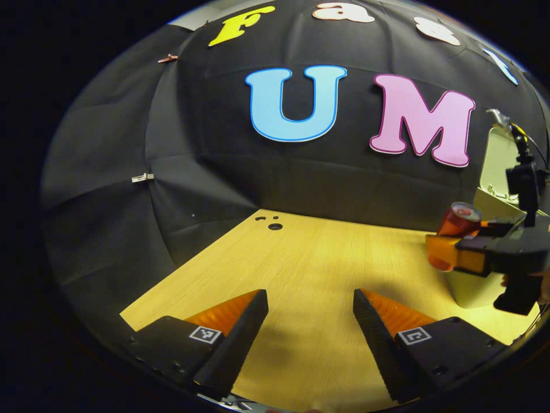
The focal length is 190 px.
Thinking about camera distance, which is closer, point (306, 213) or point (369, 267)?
point (369, 267)

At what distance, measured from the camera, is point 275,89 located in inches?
19.58

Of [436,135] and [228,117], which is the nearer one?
[436,135]

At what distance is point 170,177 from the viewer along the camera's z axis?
0.690m

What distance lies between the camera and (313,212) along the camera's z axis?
2.253ft

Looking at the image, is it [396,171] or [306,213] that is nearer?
[396,171]

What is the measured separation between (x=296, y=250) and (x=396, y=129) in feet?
1.691

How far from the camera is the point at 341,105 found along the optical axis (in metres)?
0.454

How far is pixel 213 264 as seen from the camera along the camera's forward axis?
0.454 m

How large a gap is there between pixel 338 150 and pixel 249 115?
1.113ft

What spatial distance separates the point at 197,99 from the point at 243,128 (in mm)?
300

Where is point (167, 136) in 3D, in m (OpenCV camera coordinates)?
(-0.481, -0.334, 0.640)

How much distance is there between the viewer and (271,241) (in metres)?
0.567

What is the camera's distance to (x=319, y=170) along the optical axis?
1.914 ft

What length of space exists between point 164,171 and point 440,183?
1.051 metres

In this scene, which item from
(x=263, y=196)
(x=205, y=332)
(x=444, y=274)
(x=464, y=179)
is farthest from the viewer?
(x=263, y=196)

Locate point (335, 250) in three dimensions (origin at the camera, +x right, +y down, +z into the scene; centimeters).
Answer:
(17.6, 14.8, 50.6)

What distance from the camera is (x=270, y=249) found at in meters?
0.526

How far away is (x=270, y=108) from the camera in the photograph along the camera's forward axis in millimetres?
529

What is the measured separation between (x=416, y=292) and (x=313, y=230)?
16.29 inches

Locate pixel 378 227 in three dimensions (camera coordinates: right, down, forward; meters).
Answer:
(0.402, 0.092, 0.626)

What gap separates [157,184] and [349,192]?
2.524ft

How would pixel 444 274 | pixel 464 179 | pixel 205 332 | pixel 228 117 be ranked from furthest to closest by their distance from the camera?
1. pixel 228 117
2. pixel 464 179
3. pixel 444 274
4. pixel 205 332
